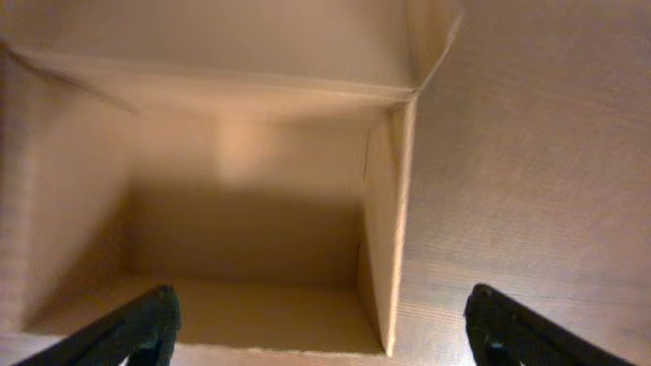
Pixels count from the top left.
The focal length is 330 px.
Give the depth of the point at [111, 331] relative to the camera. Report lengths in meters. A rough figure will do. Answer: I'd say 0.07 m.
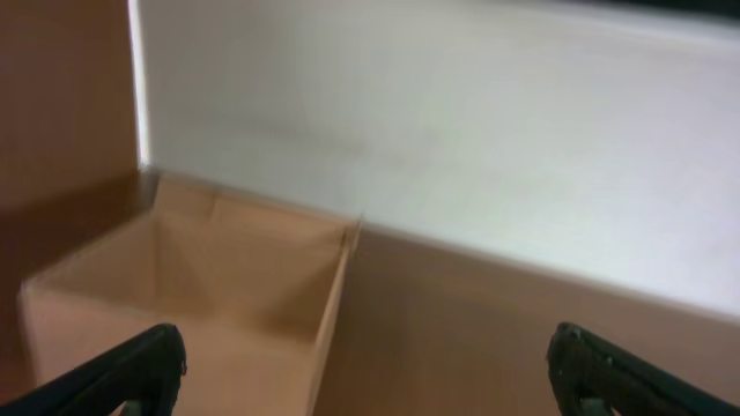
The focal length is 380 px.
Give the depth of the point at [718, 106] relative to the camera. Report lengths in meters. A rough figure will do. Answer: I'd say 0.49 m.
